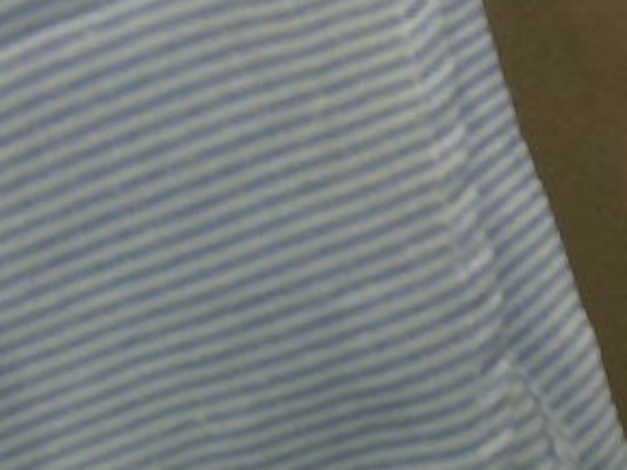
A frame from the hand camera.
the spot at (337, 46) distance to camera ... 13.7 centimeters
the spot at (228, 440) camera depth ... 13.1 centimeters
the spot at (356, 380) z distance from camera ... 13.2 centimeters
the spot at (337, 46) to the spot at (170, 345) straight line ... 4.6 centimeters
point-to-point distance the spot at (176, 425)–the spot at (565, 40) ... 7.7 centimeters
measured depth of the spot at (565, 40) ... 14.5 centimeters
the spot at (361, 466) z distance from camera ... 13.2 centimeters
